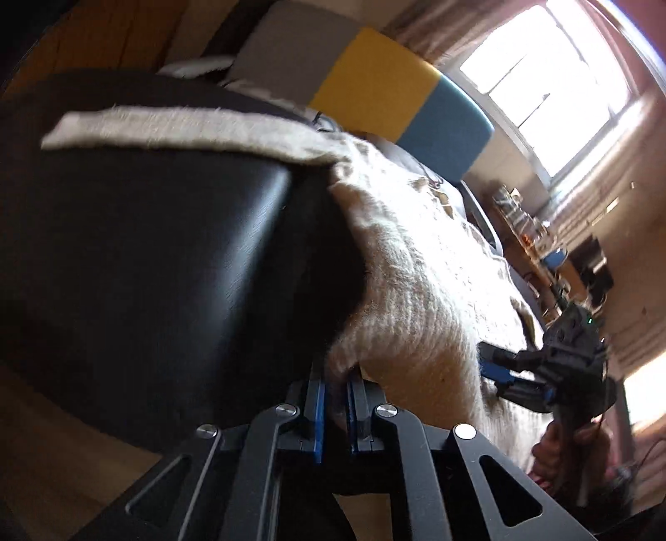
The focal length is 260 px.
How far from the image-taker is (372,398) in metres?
0.088

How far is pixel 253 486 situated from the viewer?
0.150ft

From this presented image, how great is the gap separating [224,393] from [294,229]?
149mm

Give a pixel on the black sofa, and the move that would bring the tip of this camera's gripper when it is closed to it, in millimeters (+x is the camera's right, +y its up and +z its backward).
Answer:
(166, 258), offset (-110, 57, -13)

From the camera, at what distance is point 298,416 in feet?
0.249

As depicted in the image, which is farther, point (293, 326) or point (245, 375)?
point (293, 326)

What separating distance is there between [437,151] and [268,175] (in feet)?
3.183

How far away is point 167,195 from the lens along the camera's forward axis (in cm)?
16.8

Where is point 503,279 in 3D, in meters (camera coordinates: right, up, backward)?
(0.357, 0.024, -0.449)

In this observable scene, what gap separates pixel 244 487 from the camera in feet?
0.148

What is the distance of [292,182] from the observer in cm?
26.1

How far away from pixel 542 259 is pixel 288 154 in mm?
1918

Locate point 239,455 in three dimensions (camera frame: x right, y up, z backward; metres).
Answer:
(-0.028, -0.048, -0.061)

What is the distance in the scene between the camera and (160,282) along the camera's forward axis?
0.134 meters

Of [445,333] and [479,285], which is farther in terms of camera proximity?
[479,285]

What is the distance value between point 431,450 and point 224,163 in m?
0.275

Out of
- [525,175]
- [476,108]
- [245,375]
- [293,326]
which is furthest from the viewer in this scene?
[525,175]

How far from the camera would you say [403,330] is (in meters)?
0.107
